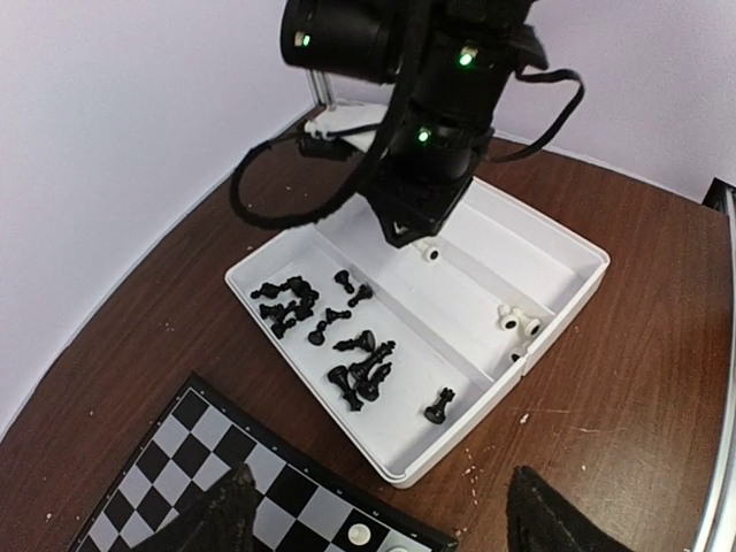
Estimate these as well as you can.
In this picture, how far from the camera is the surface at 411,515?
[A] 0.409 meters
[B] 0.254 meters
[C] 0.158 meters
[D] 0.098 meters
B
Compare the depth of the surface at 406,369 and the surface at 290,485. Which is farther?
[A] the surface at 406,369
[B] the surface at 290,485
A
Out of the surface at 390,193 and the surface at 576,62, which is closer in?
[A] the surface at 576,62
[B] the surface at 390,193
B
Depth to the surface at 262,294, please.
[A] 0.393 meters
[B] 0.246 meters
A
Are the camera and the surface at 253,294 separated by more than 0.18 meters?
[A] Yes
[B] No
A
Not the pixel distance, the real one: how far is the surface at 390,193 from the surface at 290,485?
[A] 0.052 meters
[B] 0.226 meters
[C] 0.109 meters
B
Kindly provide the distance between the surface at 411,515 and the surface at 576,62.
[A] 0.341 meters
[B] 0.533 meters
B
